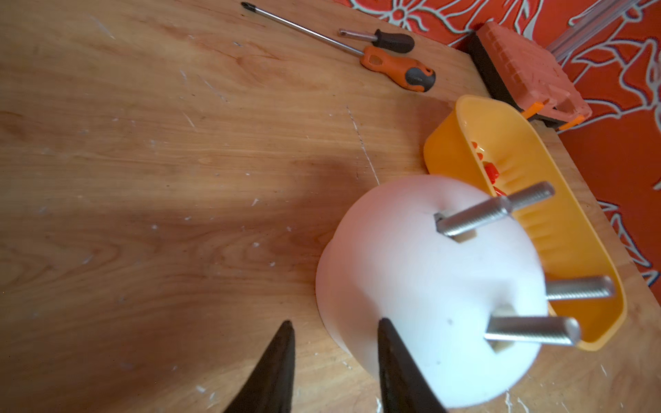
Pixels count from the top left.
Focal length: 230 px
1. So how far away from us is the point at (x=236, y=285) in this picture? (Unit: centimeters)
approx. 15.4 cm
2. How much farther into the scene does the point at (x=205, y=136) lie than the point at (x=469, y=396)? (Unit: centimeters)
approx. 8.7 cm
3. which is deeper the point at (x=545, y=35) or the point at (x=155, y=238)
the point at (x=545, y=35)
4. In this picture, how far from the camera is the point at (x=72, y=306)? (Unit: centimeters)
approx. 12.0 cm
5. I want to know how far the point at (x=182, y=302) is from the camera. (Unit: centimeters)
approx. 13.9 cm
